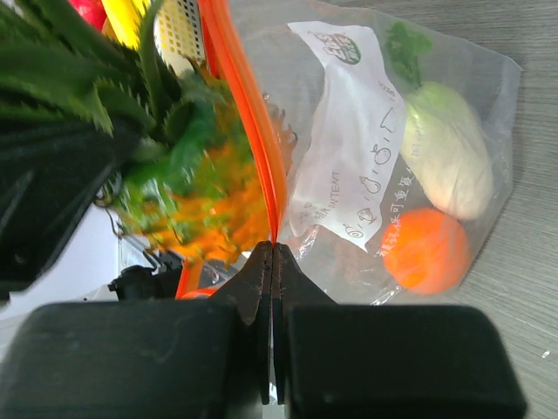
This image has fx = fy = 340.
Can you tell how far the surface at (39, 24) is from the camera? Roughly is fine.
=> 104mm.
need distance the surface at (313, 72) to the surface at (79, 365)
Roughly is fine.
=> 407mm.
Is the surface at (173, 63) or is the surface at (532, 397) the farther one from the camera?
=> The surface at (173, 63).
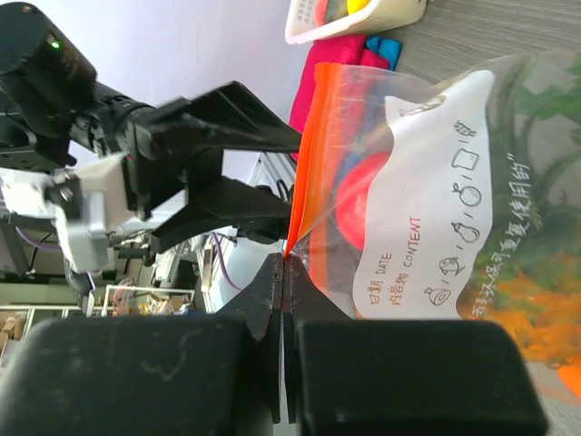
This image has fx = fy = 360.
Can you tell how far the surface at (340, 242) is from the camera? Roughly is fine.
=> 149mm.
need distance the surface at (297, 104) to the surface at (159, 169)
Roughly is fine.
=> 480mm.
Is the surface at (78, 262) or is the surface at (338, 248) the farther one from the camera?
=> The surface at (78, 262).
